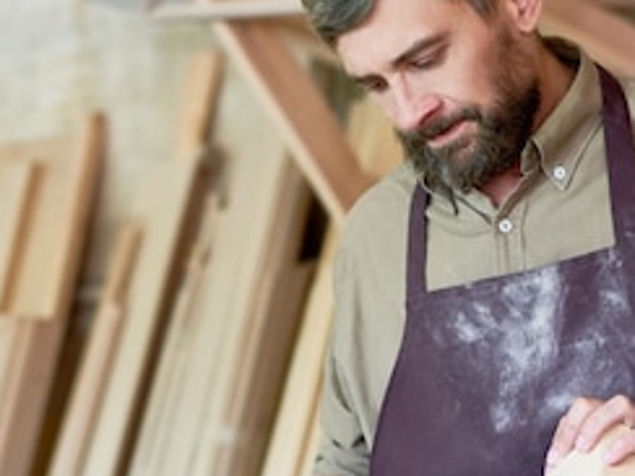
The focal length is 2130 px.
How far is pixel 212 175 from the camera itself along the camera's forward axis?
5782 mm

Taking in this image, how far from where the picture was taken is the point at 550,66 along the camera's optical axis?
2945 mm

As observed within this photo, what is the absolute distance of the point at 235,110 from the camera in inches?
230

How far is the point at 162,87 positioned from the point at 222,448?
1.20 m

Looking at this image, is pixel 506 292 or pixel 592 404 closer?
pixel 592 404

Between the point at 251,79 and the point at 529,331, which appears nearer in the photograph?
the point at 529,331

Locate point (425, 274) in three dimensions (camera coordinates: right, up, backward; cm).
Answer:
(15, -5, -300)

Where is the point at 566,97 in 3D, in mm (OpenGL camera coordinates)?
(333, 188, -2884)

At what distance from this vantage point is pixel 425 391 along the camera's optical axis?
9.61 ft

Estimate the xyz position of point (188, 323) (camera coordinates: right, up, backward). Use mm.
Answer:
(-338, -225, -5582)

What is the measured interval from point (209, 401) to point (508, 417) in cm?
258

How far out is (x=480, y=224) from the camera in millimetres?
2951

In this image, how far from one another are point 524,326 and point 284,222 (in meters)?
2.60

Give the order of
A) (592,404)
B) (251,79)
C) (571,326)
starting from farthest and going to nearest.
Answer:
(251,79)
(571,326)
(592,404)

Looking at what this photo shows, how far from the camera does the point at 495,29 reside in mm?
2812

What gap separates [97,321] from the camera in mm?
5743

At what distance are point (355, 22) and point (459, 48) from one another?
0.46ft

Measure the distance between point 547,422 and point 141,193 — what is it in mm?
3188

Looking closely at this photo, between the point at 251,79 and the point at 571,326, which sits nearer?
the point at 571,326

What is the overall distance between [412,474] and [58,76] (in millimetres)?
3499

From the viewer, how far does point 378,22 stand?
2.76 metres

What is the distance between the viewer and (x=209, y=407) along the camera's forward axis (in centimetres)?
536

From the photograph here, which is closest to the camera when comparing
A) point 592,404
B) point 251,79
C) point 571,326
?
point 592,404
